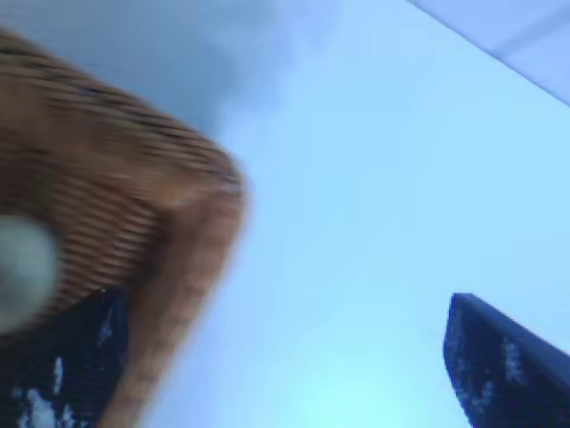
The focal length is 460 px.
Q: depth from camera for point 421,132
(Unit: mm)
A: Maybe 299 mm.
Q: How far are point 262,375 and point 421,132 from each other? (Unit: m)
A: About 0.185 m apart.
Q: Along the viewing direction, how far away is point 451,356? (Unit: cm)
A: Depth: 11.9 cm.
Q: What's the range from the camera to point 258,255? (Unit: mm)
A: Approximately 284 mm.
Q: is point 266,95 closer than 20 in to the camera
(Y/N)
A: Y.
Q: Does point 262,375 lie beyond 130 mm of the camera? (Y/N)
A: Y.
